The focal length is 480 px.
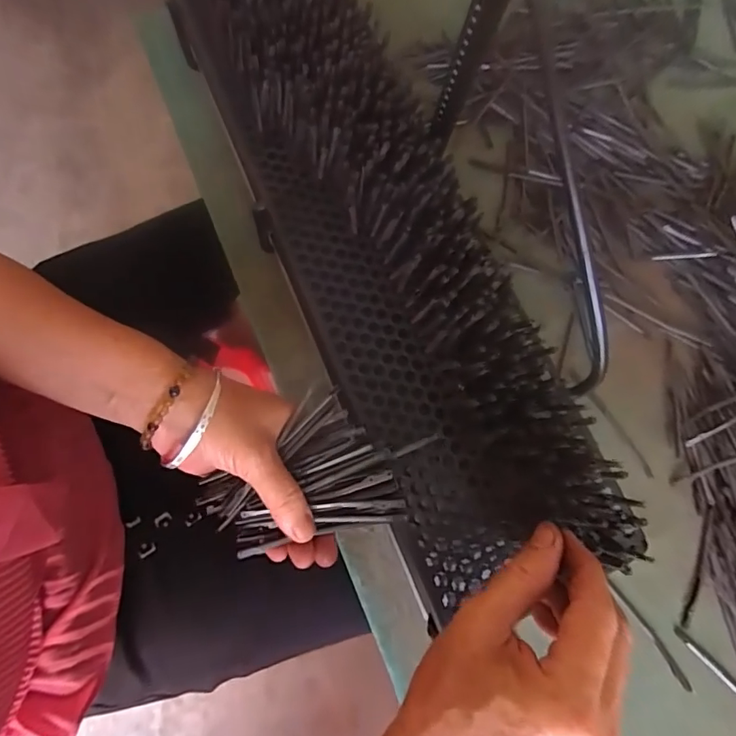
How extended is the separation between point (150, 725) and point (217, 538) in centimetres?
75.4

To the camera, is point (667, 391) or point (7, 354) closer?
point (7, 354)

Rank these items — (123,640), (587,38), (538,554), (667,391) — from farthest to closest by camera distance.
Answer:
(587,38), (667,391), (123,640), (538,554)

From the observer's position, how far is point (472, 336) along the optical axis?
1.037 feet

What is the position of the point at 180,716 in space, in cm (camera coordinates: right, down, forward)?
(-34.9, 62.2, 92.8)

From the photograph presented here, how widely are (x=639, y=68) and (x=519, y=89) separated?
0.444 feet

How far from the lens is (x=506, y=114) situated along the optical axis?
0.455m

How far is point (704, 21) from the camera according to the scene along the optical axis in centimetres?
50.5

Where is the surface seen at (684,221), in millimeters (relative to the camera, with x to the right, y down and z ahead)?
(290, -141, 453)

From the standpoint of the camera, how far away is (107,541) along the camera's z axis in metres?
0.361

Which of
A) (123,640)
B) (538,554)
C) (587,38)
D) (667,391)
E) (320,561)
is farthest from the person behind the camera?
(587,38)

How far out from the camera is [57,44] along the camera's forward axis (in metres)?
1.044

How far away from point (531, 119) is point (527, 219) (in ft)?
0.346

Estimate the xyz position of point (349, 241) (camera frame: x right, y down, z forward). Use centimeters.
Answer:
(-1.5, -9.5, 33.8)

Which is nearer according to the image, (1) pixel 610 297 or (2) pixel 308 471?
(2) pixel 308 471

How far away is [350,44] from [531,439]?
11.91 inches

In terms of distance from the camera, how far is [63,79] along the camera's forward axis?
3.450 feet

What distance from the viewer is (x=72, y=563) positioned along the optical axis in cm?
33.3

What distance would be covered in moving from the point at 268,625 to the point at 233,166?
41.9 centimetres

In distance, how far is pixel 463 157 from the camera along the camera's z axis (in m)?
0.450

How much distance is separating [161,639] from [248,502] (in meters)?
0.197

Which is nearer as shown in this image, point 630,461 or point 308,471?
point 308,471

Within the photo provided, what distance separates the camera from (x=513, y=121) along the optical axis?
45.5 centimetres
